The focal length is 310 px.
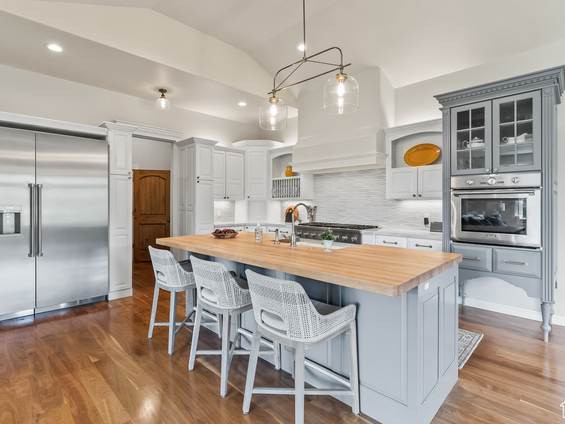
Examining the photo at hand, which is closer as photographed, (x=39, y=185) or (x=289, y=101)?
(x=39, y=185)

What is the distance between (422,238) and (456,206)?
575 millimetres

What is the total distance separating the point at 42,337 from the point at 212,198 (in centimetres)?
307

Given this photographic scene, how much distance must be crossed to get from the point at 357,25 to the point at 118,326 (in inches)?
173

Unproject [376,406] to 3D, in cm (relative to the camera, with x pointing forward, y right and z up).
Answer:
(182, 54, -112)

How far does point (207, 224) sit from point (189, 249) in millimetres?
2699

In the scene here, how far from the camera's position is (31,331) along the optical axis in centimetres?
301

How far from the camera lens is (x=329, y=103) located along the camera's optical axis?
2.27 meters

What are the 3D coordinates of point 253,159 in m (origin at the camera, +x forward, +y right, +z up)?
(6.01, -0.58, 1.02)

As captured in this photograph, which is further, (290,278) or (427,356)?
(290,278)

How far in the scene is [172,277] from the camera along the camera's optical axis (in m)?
2.62

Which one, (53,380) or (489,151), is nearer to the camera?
(53,380)

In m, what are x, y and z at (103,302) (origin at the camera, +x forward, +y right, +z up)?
(3.94, -2.33, -1.17)

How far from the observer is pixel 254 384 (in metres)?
2.17

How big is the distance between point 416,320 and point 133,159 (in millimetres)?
6506

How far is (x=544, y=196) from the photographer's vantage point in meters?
2.94

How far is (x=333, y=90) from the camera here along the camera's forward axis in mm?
2239

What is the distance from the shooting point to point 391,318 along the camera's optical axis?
1.71 metres

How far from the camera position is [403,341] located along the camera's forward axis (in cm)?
167

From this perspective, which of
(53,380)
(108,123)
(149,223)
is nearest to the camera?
(53,380)

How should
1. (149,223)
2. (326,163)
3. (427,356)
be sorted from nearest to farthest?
(427,356) < (326,163) < (149,223)

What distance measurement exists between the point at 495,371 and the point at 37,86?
5.70 metres

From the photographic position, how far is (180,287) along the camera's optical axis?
2640 mm
